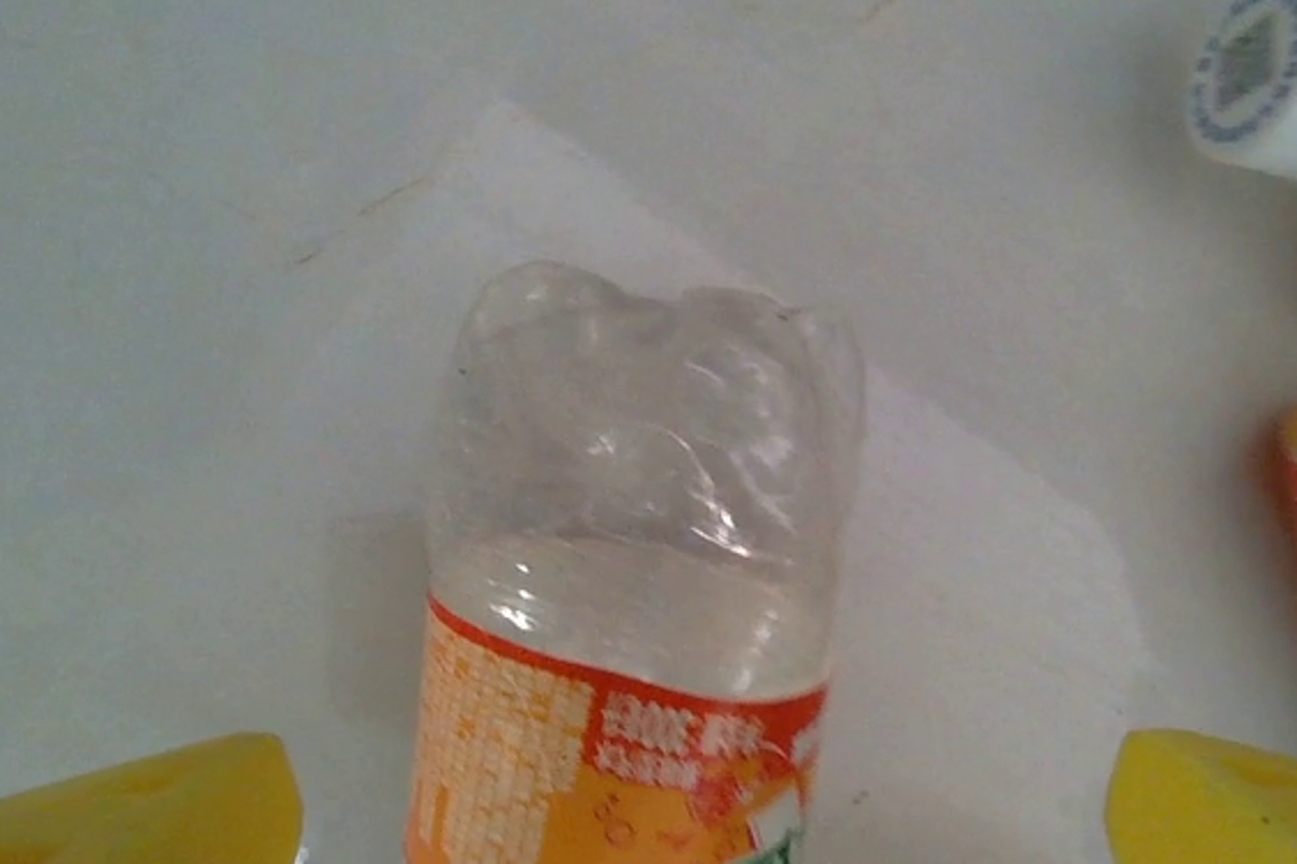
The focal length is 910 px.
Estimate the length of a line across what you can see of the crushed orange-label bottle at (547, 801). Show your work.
True size ≈ 5.0 cm
Endpoints: (415, 774), (792, 851)
Apparent size = √((792 - 415)² + (851 - 774)²) = 385 px
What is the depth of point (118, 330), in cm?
14.6
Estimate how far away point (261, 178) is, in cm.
14.9
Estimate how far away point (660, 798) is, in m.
0.11
